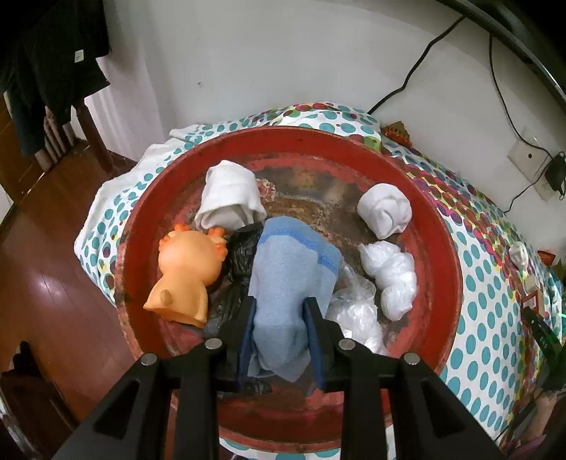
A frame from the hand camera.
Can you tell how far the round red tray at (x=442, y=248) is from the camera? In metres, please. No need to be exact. 0.19 metres, roughly.
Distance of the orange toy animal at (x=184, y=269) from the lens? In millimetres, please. 141 millimetres from the camera.
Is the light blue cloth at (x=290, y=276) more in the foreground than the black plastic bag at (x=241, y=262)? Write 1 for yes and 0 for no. 1
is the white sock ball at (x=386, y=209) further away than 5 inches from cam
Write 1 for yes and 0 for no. 1
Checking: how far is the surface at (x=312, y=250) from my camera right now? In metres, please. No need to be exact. I'd estimate 0.13 metres.
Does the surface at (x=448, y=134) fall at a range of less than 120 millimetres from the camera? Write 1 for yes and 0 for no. 0
